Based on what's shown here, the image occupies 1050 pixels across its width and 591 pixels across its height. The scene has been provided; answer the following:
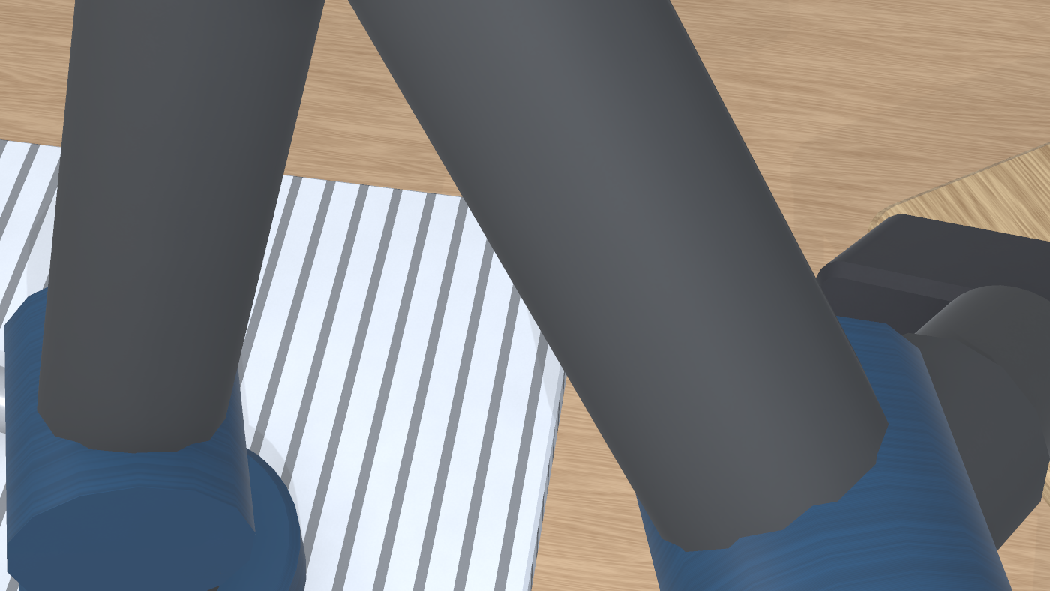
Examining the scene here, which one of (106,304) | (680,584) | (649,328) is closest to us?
(649,328)

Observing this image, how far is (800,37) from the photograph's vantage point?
87.16 inches

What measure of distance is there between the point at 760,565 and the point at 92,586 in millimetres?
298

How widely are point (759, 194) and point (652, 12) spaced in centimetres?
5.1

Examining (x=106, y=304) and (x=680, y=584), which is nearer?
(x=680, y=584)

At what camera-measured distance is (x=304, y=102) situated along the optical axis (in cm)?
213.8

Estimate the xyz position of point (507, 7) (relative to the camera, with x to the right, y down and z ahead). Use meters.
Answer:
(-0.004, -0.062, 0.381)

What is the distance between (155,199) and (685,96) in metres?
0.168

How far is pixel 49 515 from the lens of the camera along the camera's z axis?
0.585m

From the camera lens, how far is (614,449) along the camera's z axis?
1.436 ft

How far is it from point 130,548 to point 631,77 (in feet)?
0.997

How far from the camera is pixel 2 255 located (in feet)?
2.722

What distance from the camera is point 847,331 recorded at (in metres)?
0.451

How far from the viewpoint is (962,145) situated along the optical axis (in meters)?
2.110

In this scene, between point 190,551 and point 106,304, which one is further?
point 190,551

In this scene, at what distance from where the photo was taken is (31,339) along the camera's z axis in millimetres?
625

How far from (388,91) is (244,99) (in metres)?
1.697

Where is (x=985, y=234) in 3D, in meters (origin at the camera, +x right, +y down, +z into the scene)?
(0.152, -0.020, 0.583)

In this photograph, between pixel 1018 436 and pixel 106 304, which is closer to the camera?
pixel 1018 436

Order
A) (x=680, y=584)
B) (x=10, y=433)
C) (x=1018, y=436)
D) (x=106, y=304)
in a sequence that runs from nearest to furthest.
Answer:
(x=680, y=584)
(x=1018, y=436)
(x=106, y=304)
(x=10, y=433)

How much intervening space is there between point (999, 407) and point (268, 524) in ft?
1.089

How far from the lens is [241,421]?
2.108 ft

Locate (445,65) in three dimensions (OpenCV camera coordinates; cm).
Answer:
(-1.7, -5.1, 38.9)
